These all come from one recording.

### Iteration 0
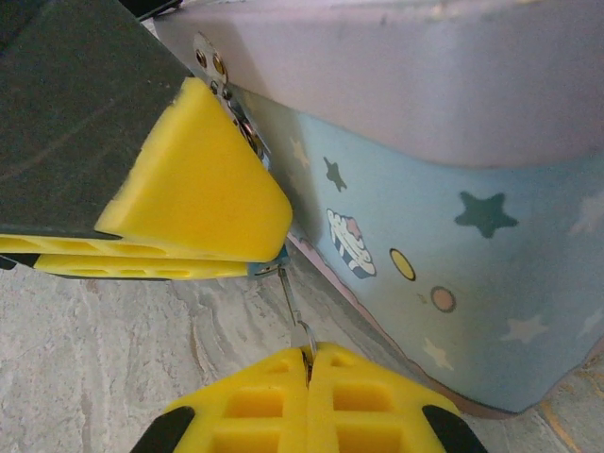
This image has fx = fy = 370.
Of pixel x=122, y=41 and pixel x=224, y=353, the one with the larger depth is pixel x=224, y=353.

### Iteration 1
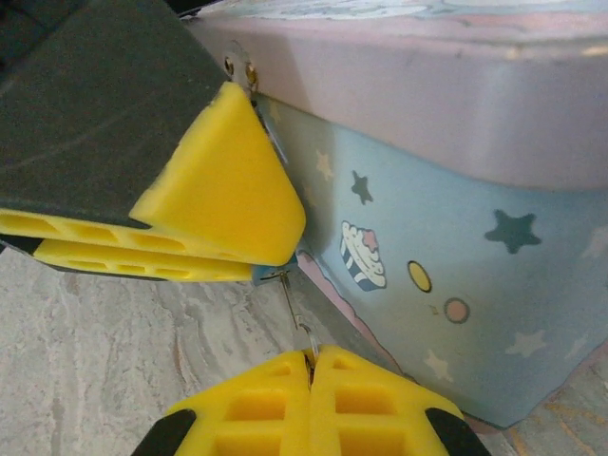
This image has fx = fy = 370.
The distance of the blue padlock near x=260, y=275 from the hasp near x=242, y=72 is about 5.5 centimeters.
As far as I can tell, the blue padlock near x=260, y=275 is 10.7 centimeters from the camera.
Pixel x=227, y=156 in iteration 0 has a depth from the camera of 7.7 centimeters.
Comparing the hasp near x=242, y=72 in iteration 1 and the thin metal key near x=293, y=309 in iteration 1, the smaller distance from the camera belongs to the hasp.

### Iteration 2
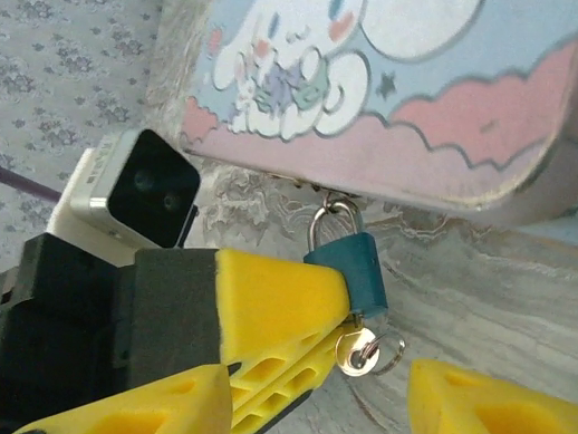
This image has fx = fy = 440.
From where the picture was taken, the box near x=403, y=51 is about 8.7 centimeters away.
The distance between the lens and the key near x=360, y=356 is 13.0 centimeters.

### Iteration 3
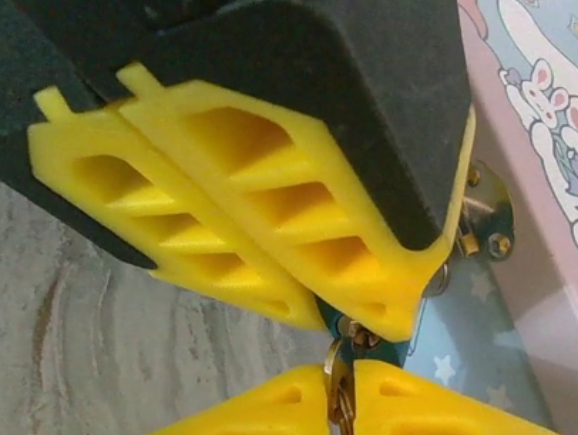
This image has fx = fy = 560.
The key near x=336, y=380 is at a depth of 8.6 centimeters.
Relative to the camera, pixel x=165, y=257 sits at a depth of 8.4 centimeters.

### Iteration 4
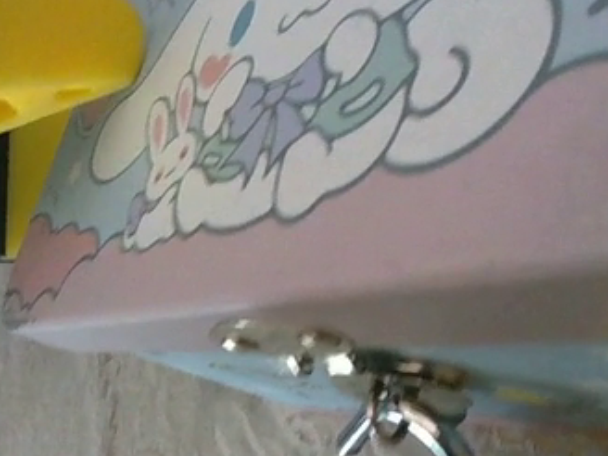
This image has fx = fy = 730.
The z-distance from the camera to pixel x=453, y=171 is 6.0 centimeters.
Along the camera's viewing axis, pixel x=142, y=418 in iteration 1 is 15.0 centimeters out.
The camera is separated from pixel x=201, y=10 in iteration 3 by 4.2 centimeters.

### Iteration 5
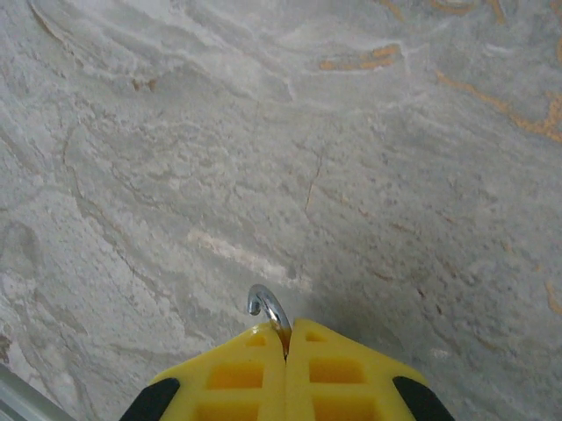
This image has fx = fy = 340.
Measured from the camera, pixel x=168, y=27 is 12.4 centimeters away.
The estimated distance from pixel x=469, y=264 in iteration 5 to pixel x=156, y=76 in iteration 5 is 12.4 centimeters.
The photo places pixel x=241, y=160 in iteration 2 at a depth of 14.2 centimeters.
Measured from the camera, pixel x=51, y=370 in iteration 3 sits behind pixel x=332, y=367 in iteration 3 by 3.3 centimeters.
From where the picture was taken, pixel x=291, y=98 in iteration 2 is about 12.2 centimeters away.
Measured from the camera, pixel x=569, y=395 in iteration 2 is 11.4 centimeters away.
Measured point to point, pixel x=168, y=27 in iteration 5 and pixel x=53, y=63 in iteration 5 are 6.1 centimeters apart.
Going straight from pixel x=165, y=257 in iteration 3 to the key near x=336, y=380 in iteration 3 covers 3.2 centimeters.
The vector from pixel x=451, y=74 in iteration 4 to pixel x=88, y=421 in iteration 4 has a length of 25.0 centimeters.
